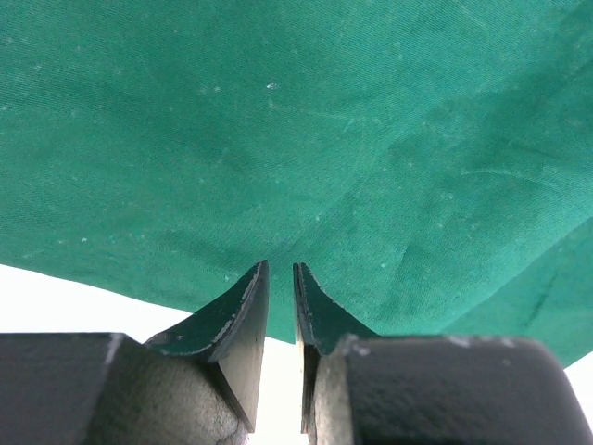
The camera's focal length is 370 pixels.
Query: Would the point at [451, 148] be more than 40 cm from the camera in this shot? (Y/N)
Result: N.
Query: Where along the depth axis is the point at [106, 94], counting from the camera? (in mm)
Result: 143 mm.
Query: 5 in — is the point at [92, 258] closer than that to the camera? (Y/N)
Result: N.
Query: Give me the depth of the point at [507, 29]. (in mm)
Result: 168 mm.
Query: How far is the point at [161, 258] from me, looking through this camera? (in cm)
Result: 20.6 cm.
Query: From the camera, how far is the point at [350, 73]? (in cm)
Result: 16.3 cm.
